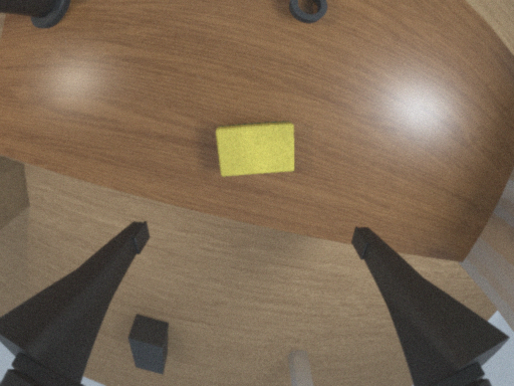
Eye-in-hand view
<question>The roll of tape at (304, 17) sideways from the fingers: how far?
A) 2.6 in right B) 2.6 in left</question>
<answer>A</answer>
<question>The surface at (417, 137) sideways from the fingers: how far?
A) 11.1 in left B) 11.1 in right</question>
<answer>B</answer>
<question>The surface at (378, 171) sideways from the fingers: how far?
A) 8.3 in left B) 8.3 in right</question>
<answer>B</answer>
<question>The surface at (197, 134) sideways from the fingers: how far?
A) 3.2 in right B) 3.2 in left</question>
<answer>B</answer>
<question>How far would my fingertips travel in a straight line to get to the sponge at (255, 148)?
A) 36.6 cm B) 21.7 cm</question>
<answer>B</answer>
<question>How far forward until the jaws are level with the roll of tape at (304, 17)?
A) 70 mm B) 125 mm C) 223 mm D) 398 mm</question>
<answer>C</answer>
